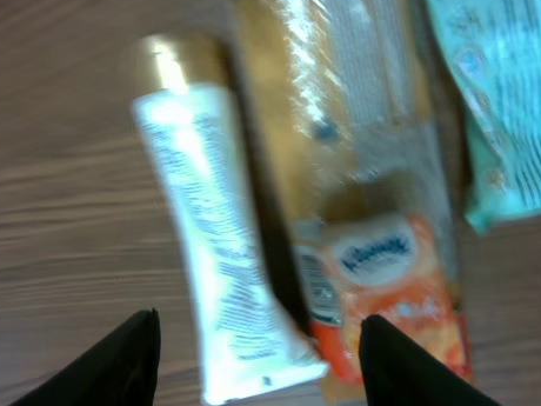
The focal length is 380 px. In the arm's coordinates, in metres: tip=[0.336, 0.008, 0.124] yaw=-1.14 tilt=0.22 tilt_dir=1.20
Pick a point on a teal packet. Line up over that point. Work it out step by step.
Teal packet: at (527, 34)
Spot straight below the gripper: (294, 205)
Offset right in the image: about 0.097 m
Offset up in the image: about 0.081 m
Image right, in the arm's axes = (cos(yaw), sin(yaw)) = (cos(-1.14), sin(-1.14)) = (0.418, -0.909)
Image up, in the arm's axes = (-sin(yaw), cos(yaw)) = (0.909, 0.418)
Move = offset right * image right + offset up * image up = 0.097 * (0.418, -0.909) + 0.081 * (0.909, 0.418) = (0.114, -0.054) m
Target = tip + move = (0.336, 0.008) + (0.114, -0.054) = (0.450, -0.046) m
Distance to move = sqrt(0.114^2 + (-0.054)^2) = 0.126 m
Lined up before the move (within 0.02 m)? 0.126 >= 0.02, so no
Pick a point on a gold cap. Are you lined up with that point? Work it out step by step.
Gold cap: at (179, 58)
Spot straight below the gripper: (294, 205)
Offset right in the image: about -0.052 m
Offset up in the image: about 0.071 m
Image right, in the arm's axes = (cos(yaw), sin(yaw)) = (cos(-1.14), sin(-1.14)) = (0.418, -0.909)
Image up, in the arm's axes = (-sin(yaw), cos(yaw)) = (0.909, 0.418)
Move = offset right * image right + offset up * image up = -0.052 * (0.418, -0.909) + 0.071 * (0.909, 0.418) = (0.043, 0.077) m
Target = tip + move = (0.336, 0.008) + (0.043, 0.077) = (0.379, 0.085) m
Distance to move = sqrt(0.043^2 + 0.077^2) = 0.088 m
Lined up (within 0.02 m)? 0.088 >= 0.02, so no
